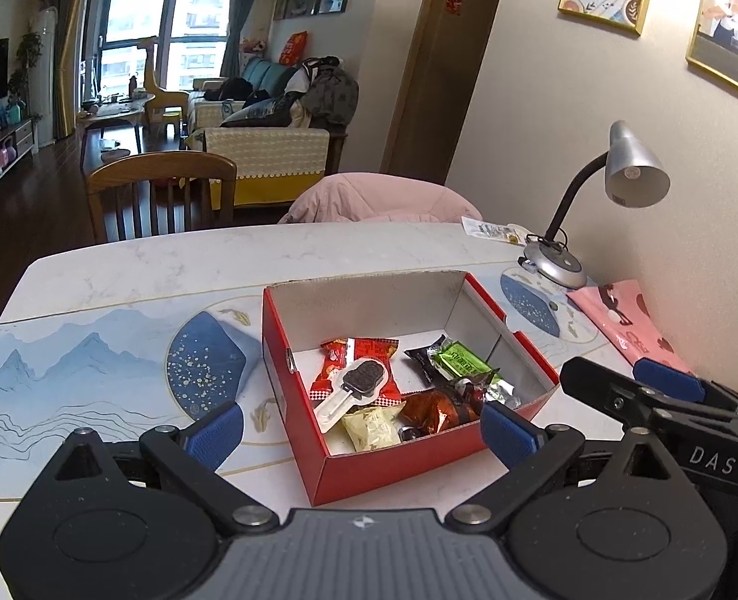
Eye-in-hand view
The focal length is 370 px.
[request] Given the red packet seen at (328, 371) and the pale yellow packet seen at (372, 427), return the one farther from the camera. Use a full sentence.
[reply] Looking at the red packet seen at (328, 371) and the pale yellow packet seen at (372, 427), the one further back is the red packet.
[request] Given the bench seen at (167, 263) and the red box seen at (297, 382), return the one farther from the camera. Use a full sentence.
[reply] Looking at the bench seen at (167, 263) and the red box seen at (297, 382), the one further back is the bench.
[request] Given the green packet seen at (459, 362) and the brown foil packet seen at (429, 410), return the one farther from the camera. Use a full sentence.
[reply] Looking at the green packet seen at (459, 362) and the brown foil packet seen at (429, 410), the one further back is the green packet.
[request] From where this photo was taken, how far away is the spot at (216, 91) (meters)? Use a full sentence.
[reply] Looking through the camera, the spot at (216, 91) is about 3.183 m away.
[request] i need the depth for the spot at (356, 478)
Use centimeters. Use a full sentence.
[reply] The depth of the spot at (356, 478) is 30.0 cm.
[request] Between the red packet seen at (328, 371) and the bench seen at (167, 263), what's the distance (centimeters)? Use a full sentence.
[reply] Going straight from the red packet seen at (328, 371) to the bench seen at (167, 263) covers 35.6 cm.
